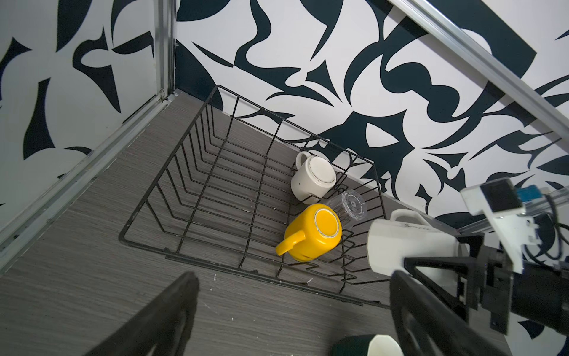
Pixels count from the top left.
[request] Say the depth of the spot at (169,99). Measure in cm.
[reply] 53.5
[request] camera to the spot at (318,92) longer than camera to the spot at (300,293)?
[reply] yes
[request] How far is the spot at (179,51) from where the picture was taken (cm)?
[reply] 49.5
[request] Let me know the depth of the spot at (424,54). Measure in cm.
[reply] 44.0
[request] I'm trying to tell which is farther from the camera, the spot at (407,299) or the spot at (389,79).
[reply] spot at (389,79)
